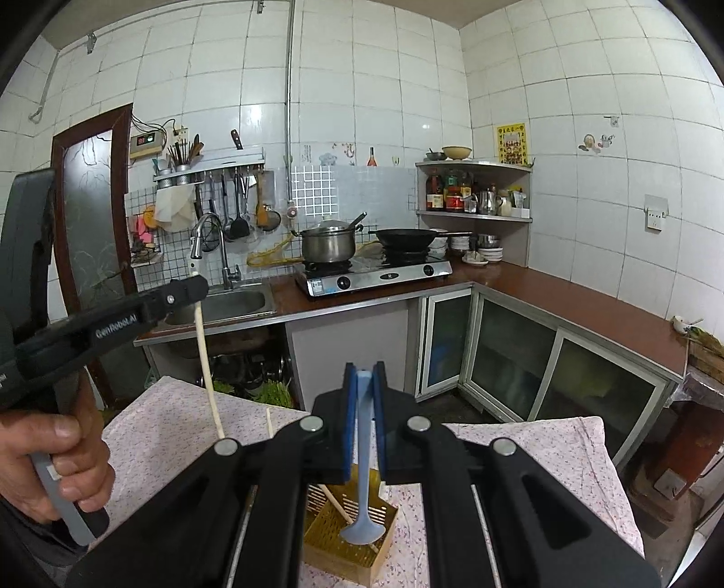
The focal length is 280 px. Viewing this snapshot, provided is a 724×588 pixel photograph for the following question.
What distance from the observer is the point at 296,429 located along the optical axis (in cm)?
7.2

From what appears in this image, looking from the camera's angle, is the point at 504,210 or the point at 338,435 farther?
the point at 504,210

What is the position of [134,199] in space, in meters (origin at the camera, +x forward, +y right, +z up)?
(1.050, -1.229, 0.530)

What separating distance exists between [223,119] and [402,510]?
171.3 cm

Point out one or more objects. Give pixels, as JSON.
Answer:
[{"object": "yellow basket", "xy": [346, 547]}, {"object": "blue spoon", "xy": [362, 498]}]

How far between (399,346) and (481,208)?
97.5 cm

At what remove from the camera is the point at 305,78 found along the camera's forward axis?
3.988 ft

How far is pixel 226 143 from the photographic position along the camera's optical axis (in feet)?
3.897

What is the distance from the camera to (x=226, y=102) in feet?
3.614

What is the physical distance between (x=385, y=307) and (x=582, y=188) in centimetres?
130.0

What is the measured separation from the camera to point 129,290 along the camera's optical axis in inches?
46.36

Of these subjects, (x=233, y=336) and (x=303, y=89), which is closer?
(x=233, y=336)

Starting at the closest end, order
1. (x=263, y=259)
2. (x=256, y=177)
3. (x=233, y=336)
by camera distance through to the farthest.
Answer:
(x=233, y=336) → (x=256, y=177) → (x=263, y=259)

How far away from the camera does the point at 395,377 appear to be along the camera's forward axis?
56.26 inches

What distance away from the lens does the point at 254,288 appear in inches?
51.82

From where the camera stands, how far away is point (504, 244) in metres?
1.723

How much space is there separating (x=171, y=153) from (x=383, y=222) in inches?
51.34

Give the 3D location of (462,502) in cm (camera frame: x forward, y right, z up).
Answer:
(4.4, 2.1, -4.3)
